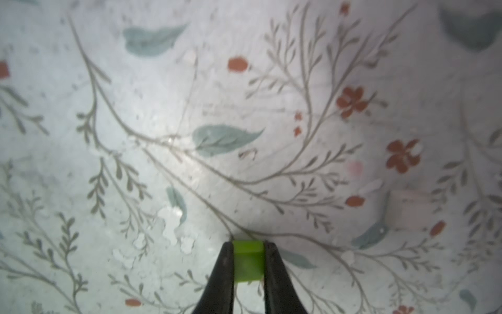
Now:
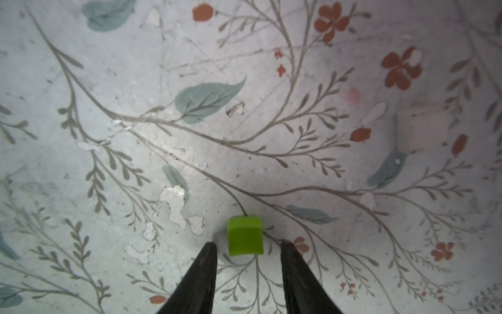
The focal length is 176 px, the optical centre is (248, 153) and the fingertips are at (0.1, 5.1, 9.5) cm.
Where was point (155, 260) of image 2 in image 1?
[139, 267]
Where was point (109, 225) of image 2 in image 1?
[102, 227]
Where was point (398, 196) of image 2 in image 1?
[375, 259]
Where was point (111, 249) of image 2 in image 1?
[98, 249]
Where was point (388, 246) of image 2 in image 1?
[357, 299]
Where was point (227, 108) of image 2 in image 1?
[240, 151]
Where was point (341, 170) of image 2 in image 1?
[331, 227]
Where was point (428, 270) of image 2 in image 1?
out of view
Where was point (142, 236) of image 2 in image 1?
[132, 244]
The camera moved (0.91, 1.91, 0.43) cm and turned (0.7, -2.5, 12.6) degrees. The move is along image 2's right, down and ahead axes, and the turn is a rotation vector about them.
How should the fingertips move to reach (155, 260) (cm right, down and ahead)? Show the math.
Same point in image 1: (139, 267)
Lens distortion: small
Without the rotation = (139, 267) rotated by (-0.7, 2.5, -12.6) degrees = (175, 287)
Parallax in y = 287 − 260 = 27 px
Pixels from centre = 287 − 153 = 134 px
Depth = (focal length × move down − pixels from centre × move ahead) ÷ parallax = (176 × 1.91 − 134 × 0.43) ÷ 27 = (336.16 − 57.62) ÷ 27 = 278.54 ÷ 27 = 10.3 cm
Right of the camera ≈ -5.5 cm
Down from the camera ≈ 5.8 cm
Offset = (right, down, depth) − fingertips = (-5.5, 5.8, 10.3) − (0.1, 5.1, 9.5) = (-5.6, 0.7, 0.8) cm
Between the fingers? no
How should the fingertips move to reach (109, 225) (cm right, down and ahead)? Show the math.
Same point in image 1: (102, 227)
Lens distortion: small
Without the rotation = (102, 227) rotated by (-0.7, 2.5, -12.6) degrees = (133, 256)
Parallax in y = 256 − 225 = 31 px
Pixels from centre = 256 − 153 = 103 px
Depth = (focal length × move down − pixels from centre × move ahead) ÷ parallax = (176 × 1.91 − 103 × 0.43) ÷ 31 = (336.16 − 44.29) ÷ 31 = 291.87 ÷ 31 = 9.4 cm
Right of the camera ≈ -7.5 cm
Down from the camera ≈ 3.6 cm
Offset = (right, down, depth) − fingertips = (-7.5, 3.6, 9.4) − (0.1, 5.1, 9.5) = (-7.6, -1.5, -0.1) cm
Between the fingers? no
